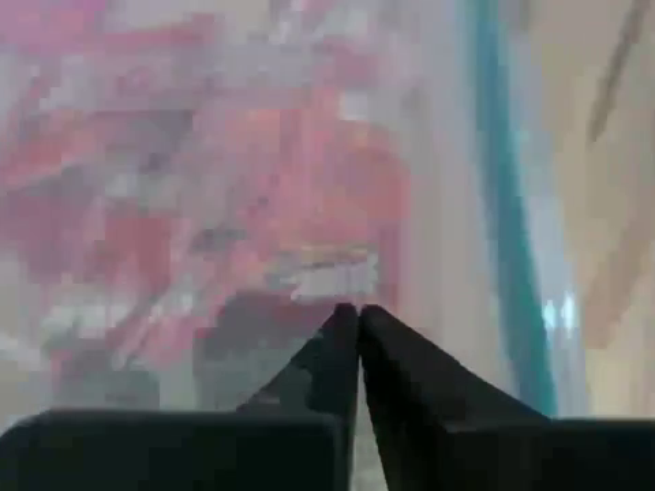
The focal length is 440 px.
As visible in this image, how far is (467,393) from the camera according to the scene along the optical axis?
63 mm

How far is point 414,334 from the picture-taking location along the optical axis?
8.6 centimetres

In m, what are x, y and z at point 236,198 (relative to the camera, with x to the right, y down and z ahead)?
(-0.035, -0.018, 0.166)

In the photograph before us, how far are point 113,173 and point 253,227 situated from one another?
0.055m

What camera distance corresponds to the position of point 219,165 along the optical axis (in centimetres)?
16.7

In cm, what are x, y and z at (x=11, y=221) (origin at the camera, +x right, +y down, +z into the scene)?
(-11.4, -0.9, 15.2)

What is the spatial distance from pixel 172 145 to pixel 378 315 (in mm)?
112

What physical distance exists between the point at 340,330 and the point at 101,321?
0.103 meters

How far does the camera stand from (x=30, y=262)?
0.491ft

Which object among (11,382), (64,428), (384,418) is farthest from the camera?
(11,382)

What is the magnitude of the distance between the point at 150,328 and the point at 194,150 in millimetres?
68

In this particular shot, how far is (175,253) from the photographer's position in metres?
0.158

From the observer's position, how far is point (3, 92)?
0.517 ft

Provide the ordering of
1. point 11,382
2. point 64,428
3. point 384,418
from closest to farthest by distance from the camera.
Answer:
point 64,428, point 384,418, point 11,382

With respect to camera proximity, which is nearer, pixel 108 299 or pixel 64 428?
pixel 64 428

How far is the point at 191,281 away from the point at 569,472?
0.139 metres

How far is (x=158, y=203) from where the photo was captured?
0.161m

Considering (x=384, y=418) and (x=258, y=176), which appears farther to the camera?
(x=258, y=176)

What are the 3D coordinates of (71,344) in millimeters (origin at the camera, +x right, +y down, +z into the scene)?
(-88, 34, 146)

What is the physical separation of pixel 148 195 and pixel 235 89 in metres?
0.053

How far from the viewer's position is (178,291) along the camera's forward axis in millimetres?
156

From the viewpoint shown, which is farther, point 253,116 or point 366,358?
point 253,116

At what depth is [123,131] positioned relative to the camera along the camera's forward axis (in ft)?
0.530
